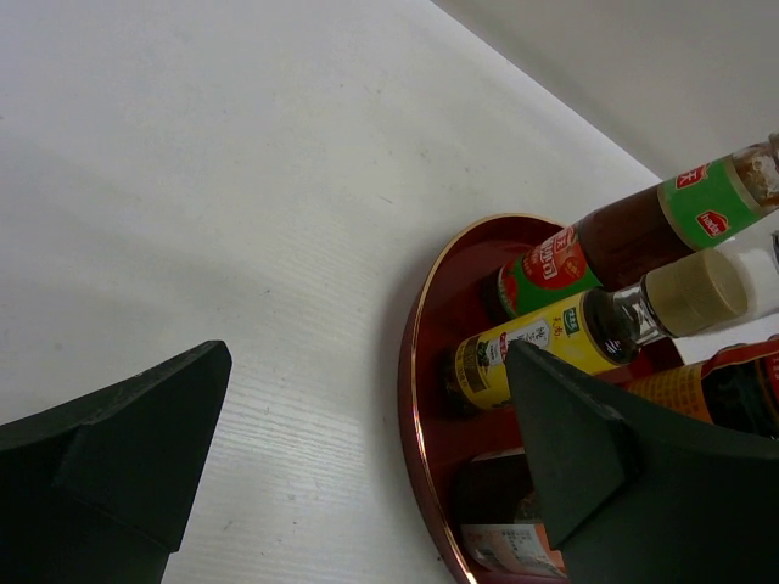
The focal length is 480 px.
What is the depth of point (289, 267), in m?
0.261
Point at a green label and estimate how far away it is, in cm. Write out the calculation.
Pixel: (707, 203)
Edges: (689, 172), (728, 238)
Apparent size = √((728 − 689)² + (238 − 172)²) = 77 px
Physical size ≈ 3.7 cm
Depth = focal length × physical size / apparent size = 480 × 3.7 / 77 = 23.1 cm
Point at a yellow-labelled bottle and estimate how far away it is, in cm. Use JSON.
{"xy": [597, 329], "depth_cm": 20.4}
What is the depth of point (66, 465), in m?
0.076
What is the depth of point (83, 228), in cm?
21.1
